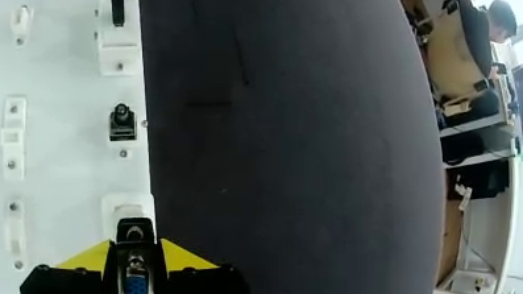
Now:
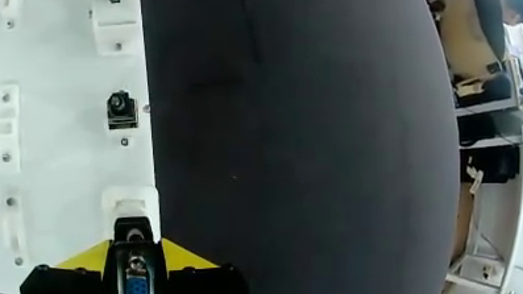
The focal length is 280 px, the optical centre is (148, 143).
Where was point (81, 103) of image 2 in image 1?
[84, 117]
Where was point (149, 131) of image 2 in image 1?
[146, 144]
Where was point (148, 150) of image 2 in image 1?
[144, 162]
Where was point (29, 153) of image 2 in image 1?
[33, 162]
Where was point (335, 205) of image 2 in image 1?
[321, 216]
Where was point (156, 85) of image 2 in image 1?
[153, 102]
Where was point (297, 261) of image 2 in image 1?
[285, 270]
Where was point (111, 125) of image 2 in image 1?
[112, 137]
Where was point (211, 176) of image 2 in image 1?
[203, 187]
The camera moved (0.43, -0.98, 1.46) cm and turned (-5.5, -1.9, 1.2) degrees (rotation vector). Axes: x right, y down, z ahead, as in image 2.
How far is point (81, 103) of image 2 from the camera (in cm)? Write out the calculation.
In image 1: (84, 117)
Lens distortion: small
Without the rotation = (84, 117) rotated by (5.5, 1.9, -1.2) degrees = (92, 91)
Disparity in y = 91 - 103 = -12 px
Pixels from centre = 91 - 143 = -52 px
Depth = (focal length * move down - pixels from centre * move ahead) / disparity = (280 * (-0.98) - (-52) * 1.46) / (-12) = (-274.4 - (-75.92)) / (-12) = -198.48 / (-12) = 16.5 cm
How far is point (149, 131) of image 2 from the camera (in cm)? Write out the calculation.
In image 1: (146, 144)
Lens distortion: small
Without the rotation = (146, 144) rotated by (5.5, 1.9, -1.2) degrees = (155, 117)
Disparity in y = 117 - 131 = -14 px
Pixels from centre = 117 - 143 = -26 px
Depth = (focal length * move down - pixels from centre * move ahead) / disparity = (280 * (-0.98) - (-26) * 1.46) / (-14) = (-274.4 - (-37.96)) / (-14) = -236.44 / (-14) = 16.9 cm
